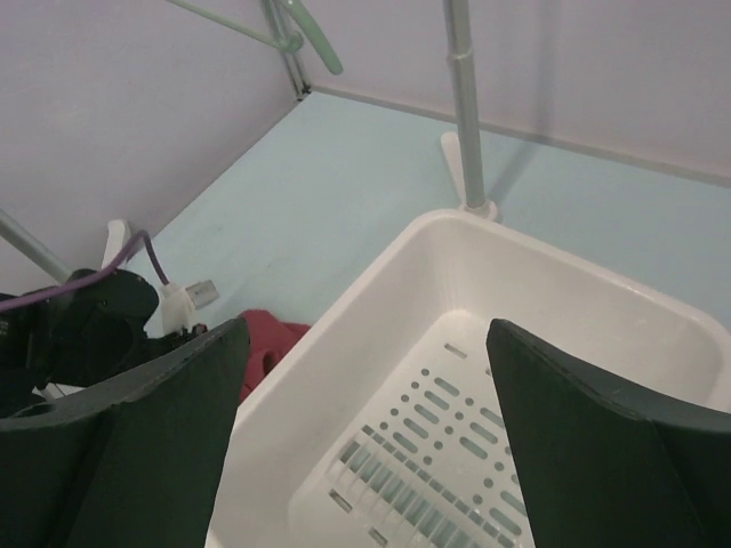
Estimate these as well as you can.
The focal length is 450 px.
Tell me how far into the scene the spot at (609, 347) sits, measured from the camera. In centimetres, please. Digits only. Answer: 40.4
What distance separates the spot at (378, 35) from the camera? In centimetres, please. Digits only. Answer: 77.4
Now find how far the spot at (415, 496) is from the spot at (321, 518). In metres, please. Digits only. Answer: 0.094
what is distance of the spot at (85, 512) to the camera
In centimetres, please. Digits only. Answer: 6.8
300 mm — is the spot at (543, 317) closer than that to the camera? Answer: No
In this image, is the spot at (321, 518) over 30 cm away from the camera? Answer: Yes
